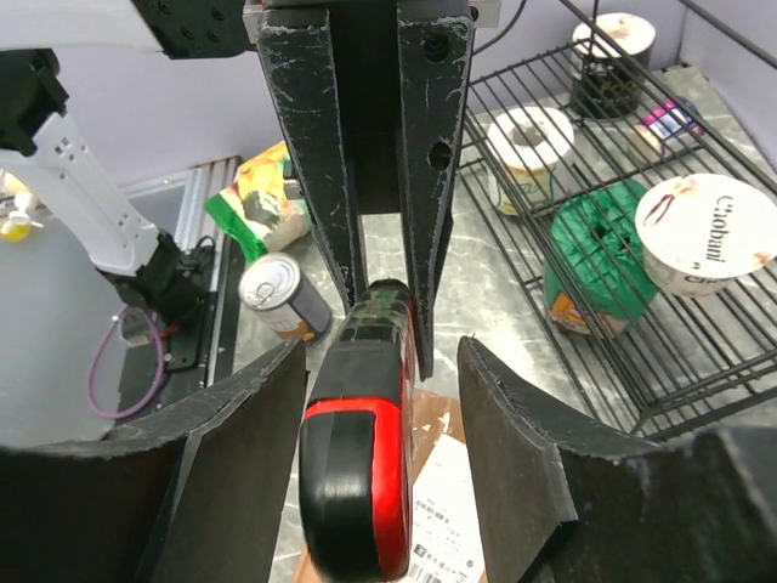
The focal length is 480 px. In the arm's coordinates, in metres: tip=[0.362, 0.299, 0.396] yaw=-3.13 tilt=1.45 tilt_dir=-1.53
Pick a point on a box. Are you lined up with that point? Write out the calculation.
Box: pixel (438, 430)
Going straight down, the gripper lands at: (380, 347)
Error right in the picture ≈ -0.018 m, after correcting for the viewing angle (in raw pixels, the point is right of the landing spot)
Error up in the picture ≈ 0.053 m, after correcting for the viewing angle (in raw pixels, the point is below the landing spot)
Picture right, in the arm's axes = (cos(yaw), sin(yaw)) = (cos(-3.13), sin(-3.13)) = (-1.000, -0.012)
Picture up, in the arm's axes = (-sin(yaw), cos(yaw)) = (0.012, -1.000)
Move = error right × picture right + error up × picture up = -0.018 × (-1.000, -0.012) + 0.053 × (0.012, -1.000) = (0.019, -0.053) m
New position = tip + move = (0.362, 0.299) + (0.019, -0.053) = (0.381, 0.246) m
Length of the move = √(0.019² + (-0.053)²) = 0.056 m
Lined up (within 0.02 m)? 0.056 ≥ 0.02, so no
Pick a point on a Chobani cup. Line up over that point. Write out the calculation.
Chobani cup: pixel (705, 225)
Going straight down, the gripper lands at: (380, 347)
Error right in the picture ≈ 0.201 m
Error up in the picture ≈ 0.167 m
Picture right, in the arm's axes = (cos(yaw), sin(yaw)) = (cos(-3.13), sin(-3.13)) = (-1.000, -0.012)
Picture up, in the arm's axes = (-sin(yaw), cos(yaw)) = (0.012, -1.000)
Move = error right × picture right + error up × picture up = 0.201 × (-1.000, -0.012) + 0.167 × (0.012, -1.000) = (-0.199, -0.169) m
New position = tip + move = (0.362, 0.299) + (-0.199, -0.169) = (0.163, 0.130) m
Length of the move = √((-0.199)² + (-0.169)²) = 0.261 m
Lined up to begin with (within 0.02 m)? 0.261 ≥ 0.02, so no
